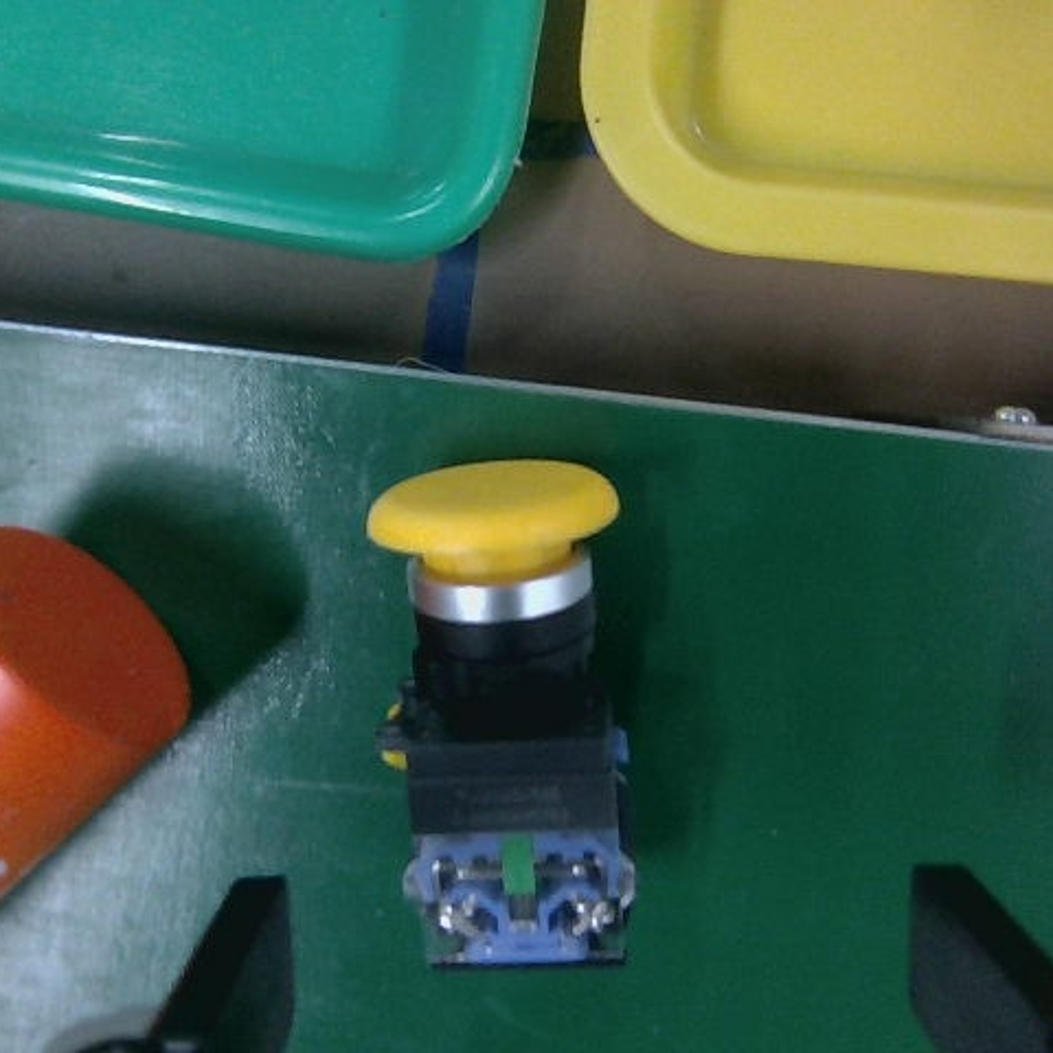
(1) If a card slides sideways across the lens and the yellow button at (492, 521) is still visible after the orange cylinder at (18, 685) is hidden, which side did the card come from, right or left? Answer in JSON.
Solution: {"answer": "left"}
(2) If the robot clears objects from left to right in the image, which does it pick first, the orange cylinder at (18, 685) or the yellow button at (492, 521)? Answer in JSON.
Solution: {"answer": "the orange cylinder"}
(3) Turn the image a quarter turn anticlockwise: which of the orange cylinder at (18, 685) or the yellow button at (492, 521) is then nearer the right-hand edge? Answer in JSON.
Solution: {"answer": "the orange cylinder"}
